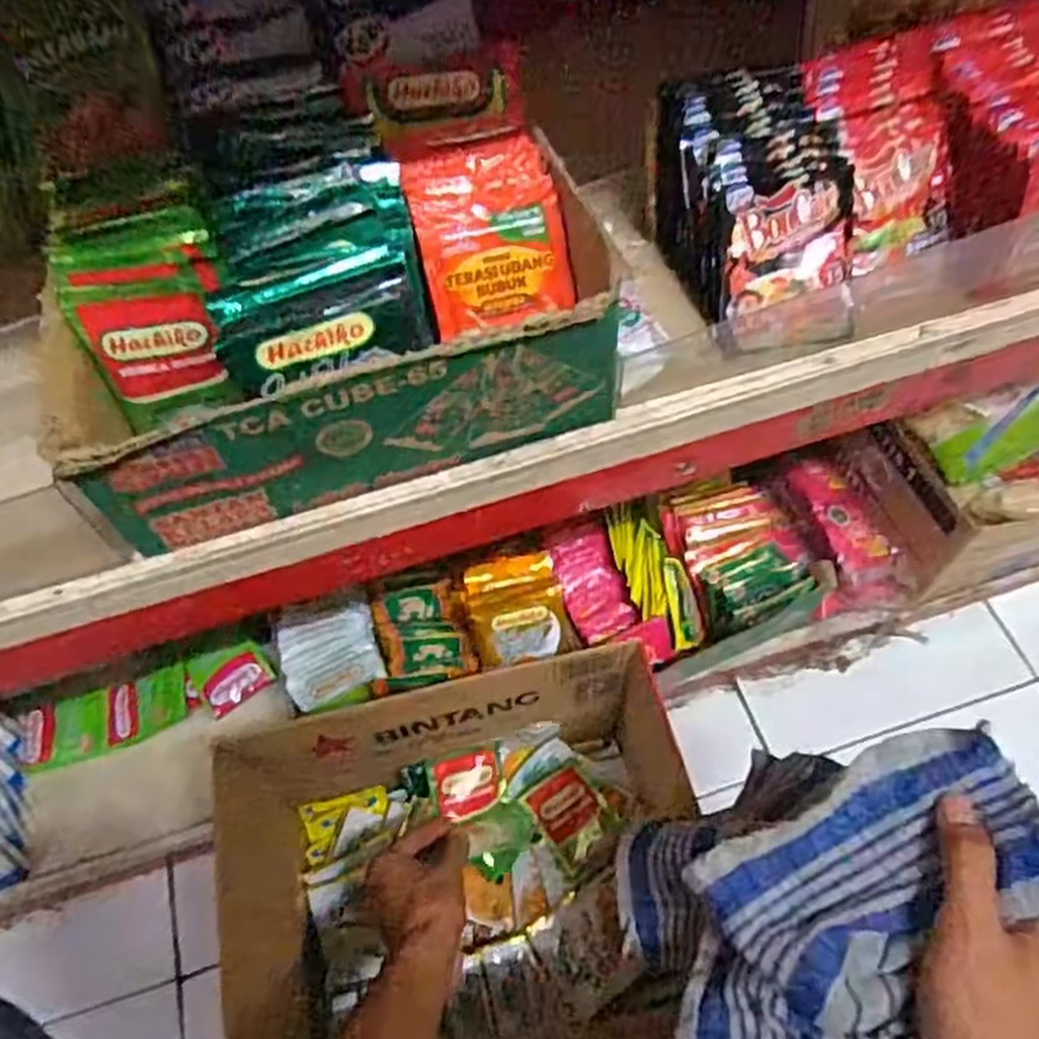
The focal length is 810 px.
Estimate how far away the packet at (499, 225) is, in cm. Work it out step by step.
Edges: (466, 146), (511, 327)
True size ~ 9.5 cm
Size in the image = sqrt((511 - 466)**2 + (327 - 146)**2) = 187 px
Distance = focal length * true size / size in the image = 810 * 9.5 / 187 = 41.1 cm
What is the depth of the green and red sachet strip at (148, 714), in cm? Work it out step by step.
Edges: (20, 746), (272, 665)
True size ~ 25.2 cm
Size in the image = sqrt((272 - 20)**2 + (746 - 665)**2) = 265 px
Distance = focal length * true size / size in the image = 810 * 25.2 / 265 = 77.0 cm
